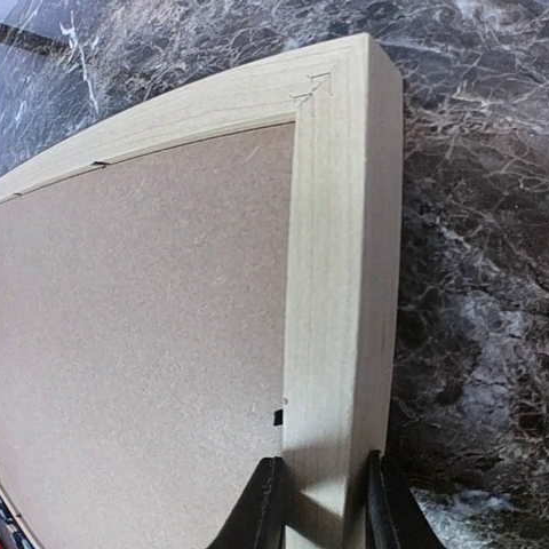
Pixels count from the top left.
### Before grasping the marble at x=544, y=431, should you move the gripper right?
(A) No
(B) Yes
B

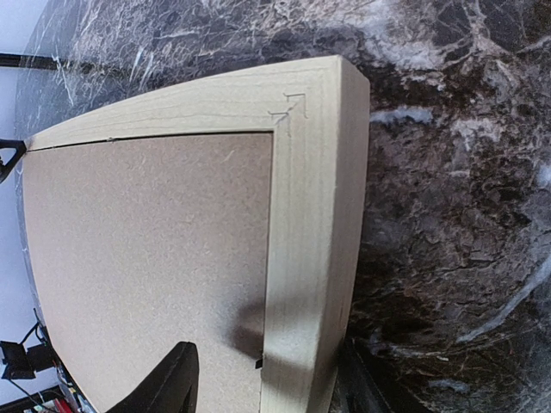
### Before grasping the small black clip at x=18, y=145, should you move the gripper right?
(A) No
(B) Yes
A

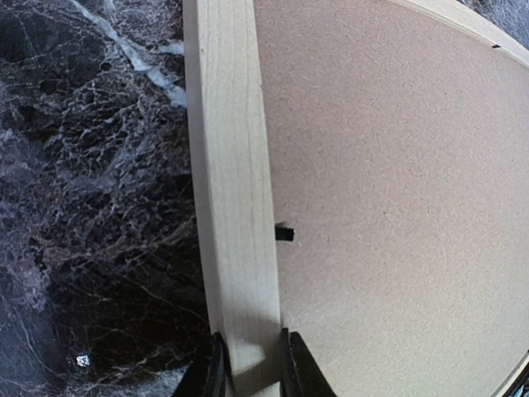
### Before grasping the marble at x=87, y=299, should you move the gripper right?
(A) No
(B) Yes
A

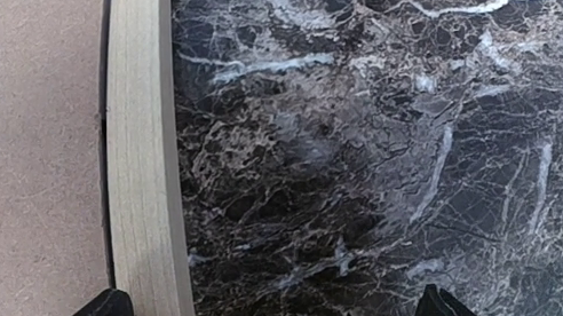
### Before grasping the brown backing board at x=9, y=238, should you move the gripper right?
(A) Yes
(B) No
B

